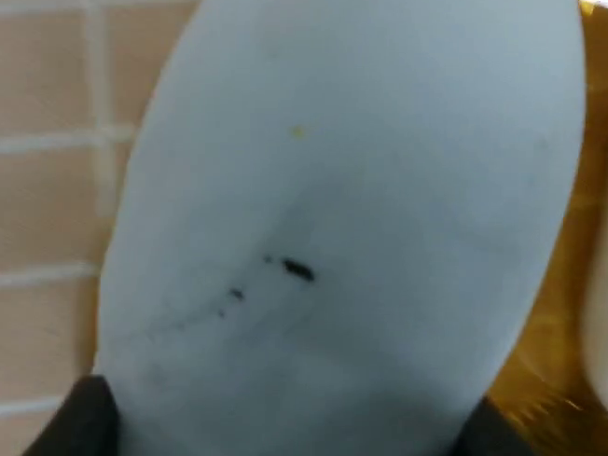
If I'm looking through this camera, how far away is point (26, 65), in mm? About 228 mm from the camera.
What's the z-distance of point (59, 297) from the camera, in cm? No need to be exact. Estimated at 24 cm.
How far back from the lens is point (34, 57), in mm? About 229 mm.
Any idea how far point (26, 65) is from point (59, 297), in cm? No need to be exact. I'd say 7 cm.
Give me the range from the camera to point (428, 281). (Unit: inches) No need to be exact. Its depth is about 4 in.
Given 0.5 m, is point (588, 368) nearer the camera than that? yes
